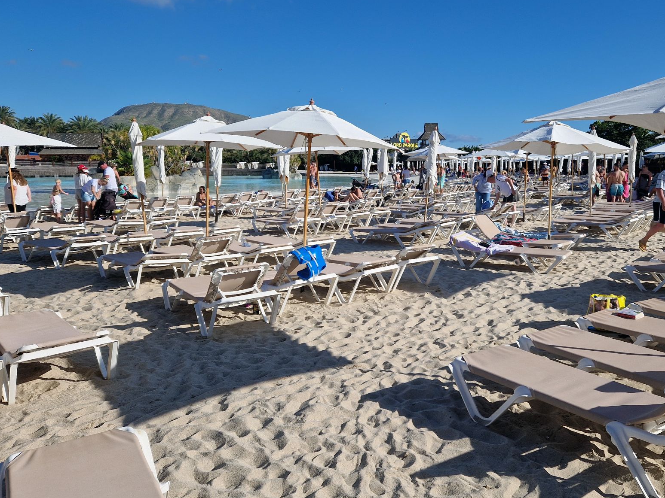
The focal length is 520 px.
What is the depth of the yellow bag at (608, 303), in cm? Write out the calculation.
Opposite edges: (588, 304), (626, 299)
Physical size: about 34.9 cm
Size in pixels = sqrt((626 - 588)^2 + (304 - 299)^2) = 38 px
Distance from the camera = focal length * physical size / size in pixels = 520 * 34.9 / 38 = 477.6 cm
